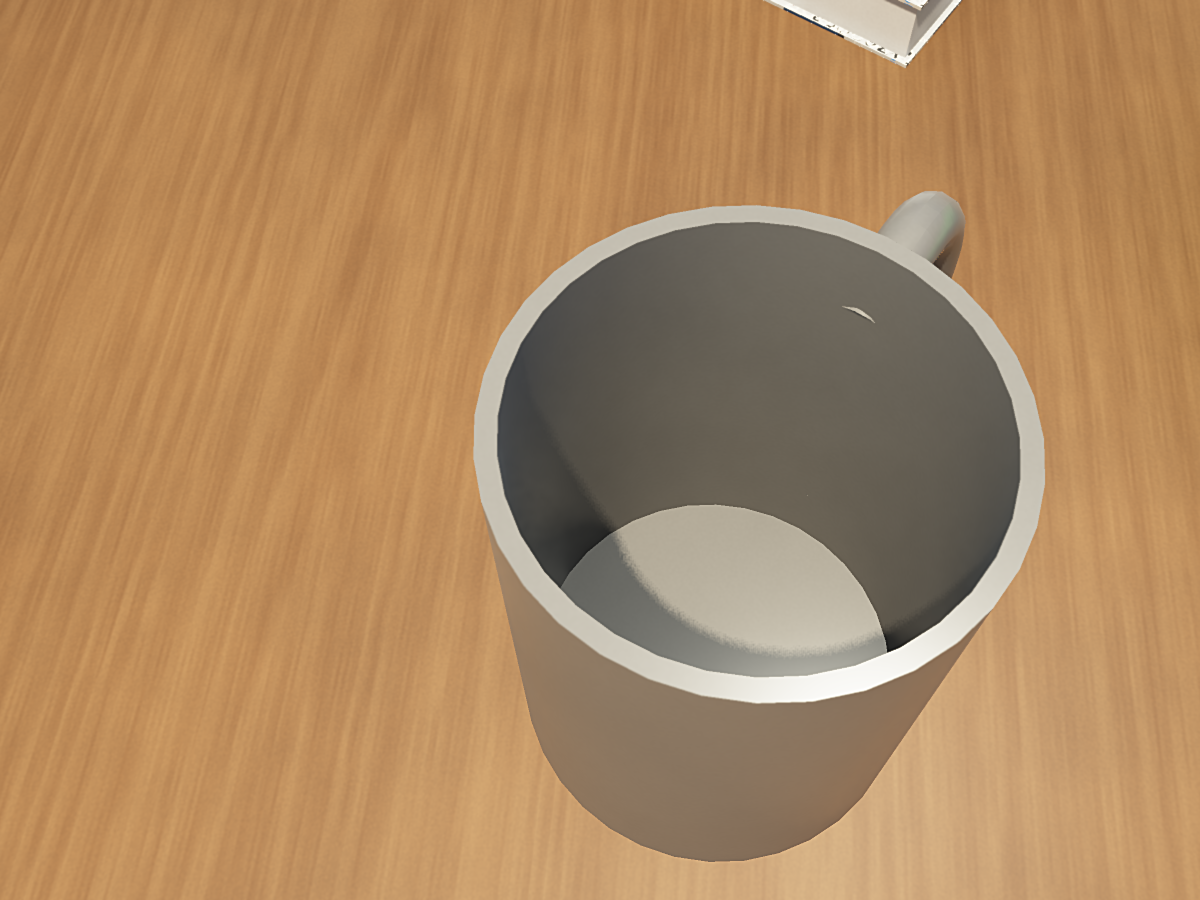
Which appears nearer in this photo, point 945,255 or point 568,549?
point 945,255

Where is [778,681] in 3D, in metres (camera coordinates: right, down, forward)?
(0.021, 0.027, 0.145)

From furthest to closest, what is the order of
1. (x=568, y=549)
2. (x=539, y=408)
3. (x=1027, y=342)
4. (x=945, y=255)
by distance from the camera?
(x=1027, y=342)
(x=568, y=549)
(x=945, y=255)
(x=539, y=408)

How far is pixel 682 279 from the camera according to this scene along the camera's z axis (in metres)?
0.187

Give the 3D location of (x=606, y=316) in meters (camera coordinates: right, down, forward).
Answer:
(0.001, -0.020, 0.187)

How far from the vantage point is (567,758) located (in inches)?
8.24

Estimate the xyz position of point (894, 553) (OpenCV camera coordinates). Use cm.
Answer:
(5.3, 1.8, 22.4)

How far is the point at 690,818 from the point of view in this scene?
0.651ft

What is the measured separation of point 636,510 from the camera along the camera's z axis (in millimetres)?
251

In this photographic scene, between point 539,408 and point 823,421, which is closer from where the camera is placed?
point 539,408

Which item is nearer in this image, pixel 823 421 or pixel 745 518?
pixel 823 421

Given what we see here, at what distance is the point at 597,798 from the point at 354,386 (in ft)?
0.360

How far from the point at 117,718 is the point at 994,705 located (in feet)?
0.551

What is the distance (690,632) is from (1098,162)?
0.159m

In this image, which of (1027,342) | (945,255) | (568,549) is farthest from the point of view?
(1027,342)

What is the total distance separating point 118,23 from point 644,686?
0.267 meters

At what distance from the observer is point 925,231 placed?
0.625ft

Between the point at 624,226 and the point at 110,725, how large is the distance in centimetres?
15.6

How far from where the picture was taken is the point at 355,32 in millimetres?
329

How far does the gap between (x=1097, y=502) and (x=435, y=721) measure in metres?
0.142

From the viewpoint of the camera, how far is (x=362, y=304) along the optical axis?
0.287 meters

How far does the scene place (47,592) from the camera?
254mm

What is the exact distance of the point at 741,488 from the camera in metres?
0.248
